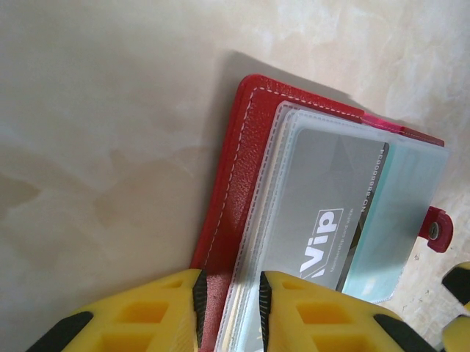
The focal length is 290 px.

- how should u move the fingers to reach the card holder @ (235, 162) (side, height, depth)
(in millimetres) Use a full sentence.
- The end effector reaches the card holder @ (235, 162) with its fingertips after moving 1 millimeter right, 41 millimeters up and 5 millimeters forward.
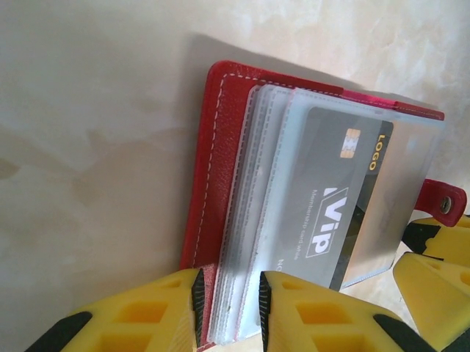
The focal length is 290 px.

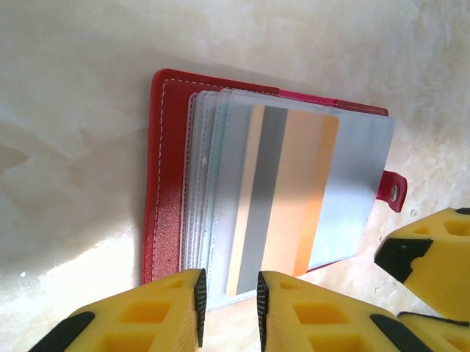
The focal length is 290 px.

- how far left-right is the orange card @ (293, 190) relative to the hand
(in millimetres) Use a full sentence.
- The TCP must translate sideways to align with the orange card @ (293, 190), by 29 millimeters right.
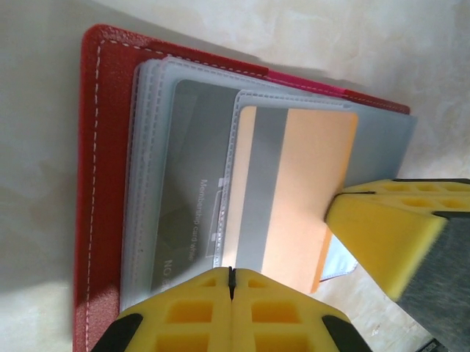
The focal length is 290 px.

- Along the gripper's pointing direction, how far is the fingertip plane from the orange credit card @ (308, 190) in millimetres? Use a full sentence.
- Along the gripper's pointing direction, the orange credit card @ (308, 190) lies ahead of the fingertips by 35 millimeters.
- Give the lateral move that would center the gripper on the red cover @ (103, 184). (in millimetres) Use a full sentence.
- The left/right gap between the gripper fingers and the red cover @ (103, 184) measures 37 millimeters left.
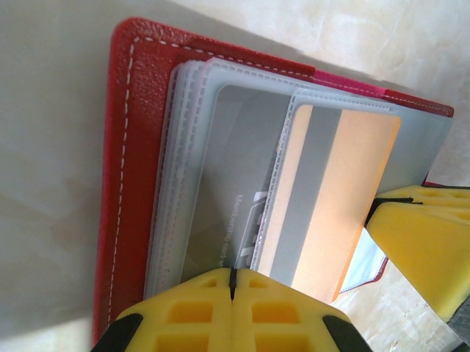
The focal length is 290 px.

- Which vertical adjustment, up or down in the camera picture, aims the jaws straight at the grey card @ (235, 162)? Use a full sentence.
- Aiming the end effector at the grey card @ (235, 162) requires, in the camera image, a move up.
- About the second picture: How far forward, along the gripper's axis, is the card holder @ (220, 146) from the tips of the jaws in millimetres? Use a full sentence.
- The gripper's remaining advance to be level with the card holder @ (220, 146) is 8 millimeters.
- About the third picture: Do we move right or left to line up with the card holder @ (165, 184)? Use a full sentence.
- The lateral correction needed for the card holder @ (165, 184) is to the left.
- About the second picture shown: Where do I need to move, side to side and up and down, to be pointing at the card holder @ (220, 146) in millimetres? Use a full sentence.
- The end effector points straight at the card holder @ (220, 146) after shifting 4 millimeters left and 44 millimeters up.
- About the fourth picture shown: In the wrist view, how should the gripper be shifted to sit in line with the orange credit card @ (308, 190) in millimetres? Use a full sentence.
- Before approaching the orange credit card @ (308, 190), the arm must first move 31 millimeters right and 15 millimeters up.
